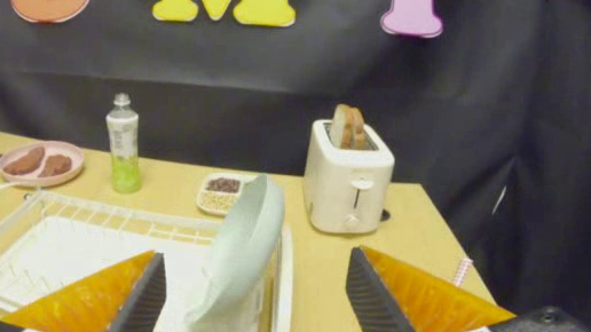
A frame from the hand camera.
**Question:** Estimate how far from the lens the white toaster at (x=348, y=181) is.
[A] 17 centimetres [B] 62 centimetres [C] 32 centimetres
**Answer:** [B]

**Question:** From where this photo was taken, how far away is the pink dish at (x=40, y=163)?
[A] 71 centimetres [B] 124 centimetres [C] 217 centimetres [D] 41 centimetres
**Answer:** [A]

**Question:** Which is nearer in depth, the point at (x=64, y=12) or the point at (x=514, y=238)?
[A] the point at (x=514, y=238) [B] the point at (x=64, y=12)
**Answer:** [B]

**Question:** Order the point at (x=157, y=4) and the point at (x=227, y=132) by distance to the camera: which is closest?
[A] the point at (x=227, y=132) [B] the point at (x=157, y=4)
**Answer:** [B]

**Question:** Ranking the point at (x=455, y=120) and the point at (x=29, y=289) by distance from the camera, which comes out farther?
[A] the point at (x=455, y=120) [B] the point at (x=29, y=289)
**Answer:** [A]

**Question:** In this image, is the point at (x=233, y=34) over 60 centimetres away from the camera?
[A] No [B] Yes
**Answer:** [B]

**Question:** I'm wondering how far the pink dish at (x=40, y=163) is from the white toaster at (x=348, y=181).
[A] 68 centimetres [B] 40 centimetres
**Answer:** [A]

